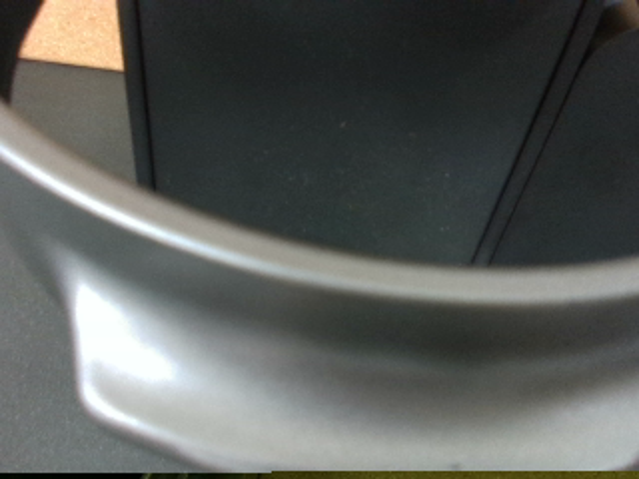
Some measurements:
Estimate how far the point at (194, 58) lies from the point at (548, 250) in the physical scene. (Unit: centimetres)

approx. 13.2 cm

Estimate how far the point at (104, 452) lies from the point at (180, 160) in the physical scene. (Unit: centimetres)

approx. 15.9 cm

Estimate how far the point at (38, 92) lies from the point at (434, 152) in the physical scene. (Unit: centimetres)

approx. 39.6 cm

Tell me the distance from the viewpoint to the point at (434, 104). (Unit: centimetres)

approx. 17.2 cm

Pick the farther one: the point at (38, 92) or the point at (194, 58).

the point at (38, 92)

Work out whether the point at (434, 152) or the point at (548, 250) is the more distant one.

the point at (548, 250)

